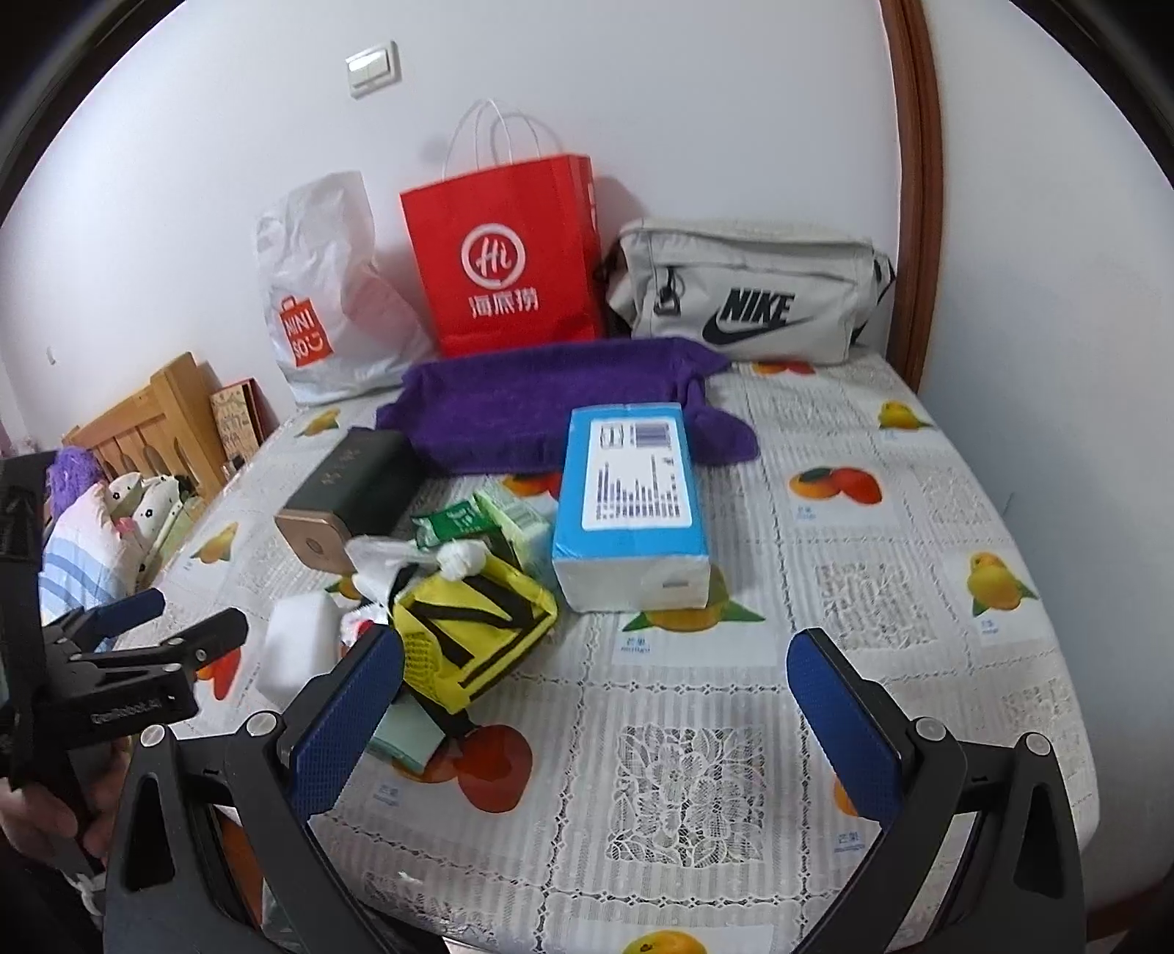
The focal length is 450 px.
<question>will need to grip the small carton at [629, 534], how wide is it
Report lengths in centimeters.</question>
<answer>About 8.5 cm</answer>
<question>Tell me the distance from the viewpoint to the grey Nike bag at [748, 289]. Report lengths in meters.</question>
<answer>About 0.475 m</answer>
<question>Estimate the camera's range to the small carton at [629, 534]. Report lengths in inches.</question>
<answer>About 10.0 in</answer>
